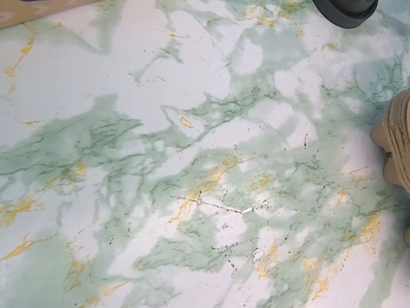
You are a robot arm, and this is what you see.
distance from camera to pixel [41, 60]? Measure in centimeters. roughly 25.6cm
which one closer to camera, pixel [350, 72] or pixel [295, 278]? pixel [295, 278]
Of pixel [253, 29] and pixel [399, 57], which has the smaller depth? pixel [253, 29]
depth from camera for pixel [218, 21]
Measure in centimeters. roughly 30.8cm
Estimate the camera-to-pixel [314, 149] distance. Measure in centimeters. roughly 31.2cm
